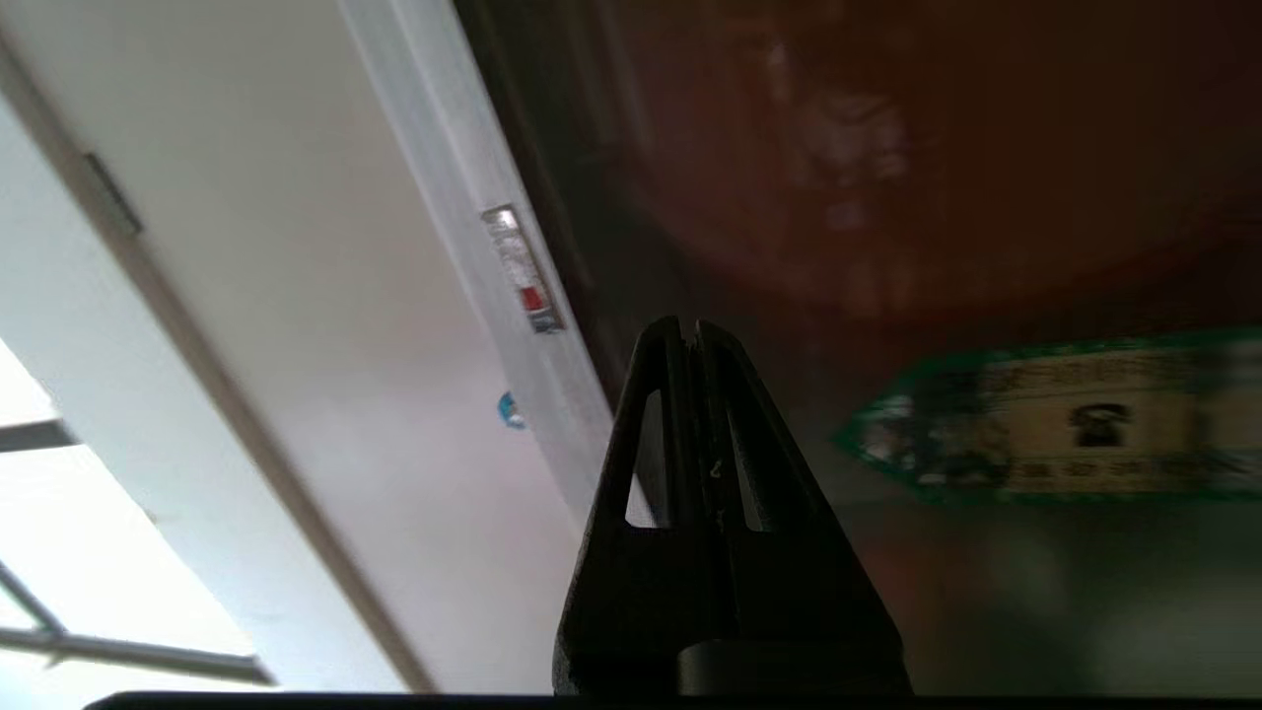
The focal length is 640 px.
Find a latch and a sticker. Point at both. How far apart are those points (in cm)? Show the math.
Latch: pixel (523, 268), depth ≈ 40.3 cm
Sticker: pixel (1045, 425), depth ≈ 34.3 cm
Difference in the image plane ≈ 30.5 cm
Depth difference = 40.3 - 34.3 = 6.0 cm
Distance = sqrt(difference in the image plane^2 + depth difference^2) = sqrt(30.5^2 + 6.0^2) = 31.1 cm
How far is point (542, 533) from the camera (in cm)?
88.1
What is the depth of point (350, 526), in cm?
102.9
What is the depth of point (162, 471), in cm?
109.1
